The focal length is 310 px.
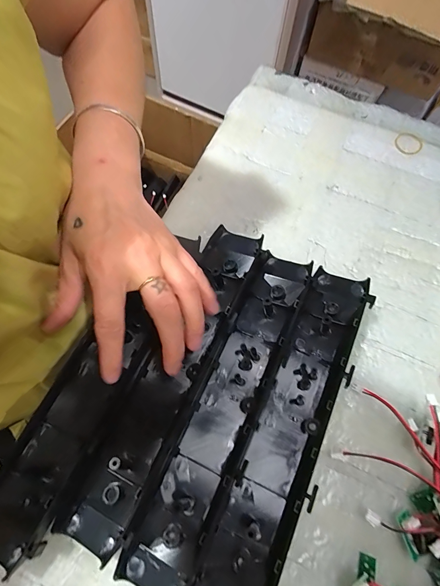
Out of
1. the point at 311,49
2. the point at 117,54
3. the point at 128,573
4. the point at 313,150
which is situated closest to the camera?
the point at 128,573

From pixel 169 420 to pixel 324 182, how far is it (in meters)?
0.30

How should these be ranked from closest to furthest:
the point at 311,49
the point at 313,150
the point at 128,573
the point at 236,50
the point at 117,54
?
the point at 128,573 < the point at 117,54 < the point at 313,150 < the point at 311,49 < the point at 236,50

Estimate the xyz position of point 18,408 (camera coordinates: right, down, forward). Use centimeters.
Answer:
(-16.2, 9.3, 24.8)

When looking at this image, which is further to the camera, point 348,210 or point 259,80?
point 259,80

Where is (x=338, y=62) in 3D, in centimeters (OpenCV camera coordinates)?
(50.3, -97.7, 138.1)

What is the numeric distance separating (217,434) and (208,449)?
0.01 metres

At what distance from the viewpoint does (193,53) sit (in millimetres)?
2103

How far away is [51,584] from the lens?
203 millimetres

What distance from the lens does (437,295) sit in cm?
29.7

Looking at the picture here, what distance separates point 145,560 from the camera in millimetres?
204

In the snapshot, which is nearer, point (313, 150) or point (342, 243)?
point (342, 243)

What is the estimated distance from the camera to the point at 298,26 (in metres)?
1.63

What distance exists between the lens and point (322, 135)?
388mm

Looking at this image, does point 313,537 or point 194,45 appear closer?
point 313,537

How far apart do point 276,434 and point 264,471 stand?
1.11 inches

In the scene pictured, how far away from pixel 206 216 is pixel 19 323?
20.1 cm

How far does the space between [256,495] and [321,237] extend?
24.5 cm

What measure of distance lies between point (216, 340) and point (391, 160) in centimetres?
30.0

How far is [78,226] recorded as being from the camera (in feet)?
0.72

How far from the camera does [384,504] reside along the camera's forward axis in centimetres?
22.9

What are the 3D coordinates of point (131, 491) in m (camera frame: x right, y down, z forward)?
(-0.065, 0.146, 0.222)

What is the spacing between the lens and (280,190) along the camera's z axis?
1.147 feet
